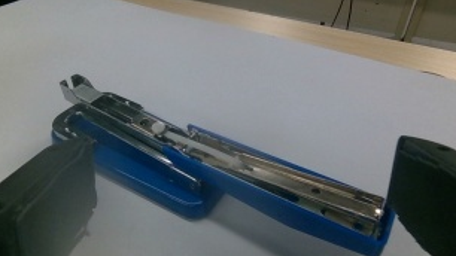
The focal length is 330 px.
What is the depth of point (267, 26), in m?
0.420
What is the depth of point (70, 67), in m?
0.316
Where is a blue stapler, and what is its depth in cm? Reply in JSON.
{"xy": [182, 165], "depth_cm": 17.7}
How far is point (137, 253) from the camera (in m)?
0.164
